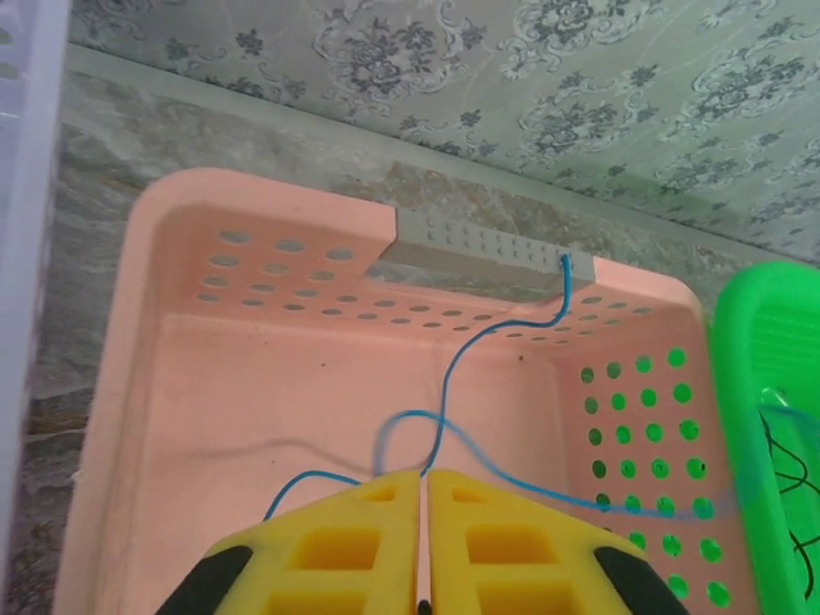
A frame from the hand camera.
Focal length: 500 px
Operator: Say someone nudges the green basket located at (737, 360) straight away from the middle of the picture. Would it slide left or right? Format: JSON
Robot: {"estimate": "right"}
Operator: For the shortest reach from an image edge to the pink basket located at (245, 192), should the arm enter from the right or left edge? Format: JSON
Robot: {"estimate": "left"}
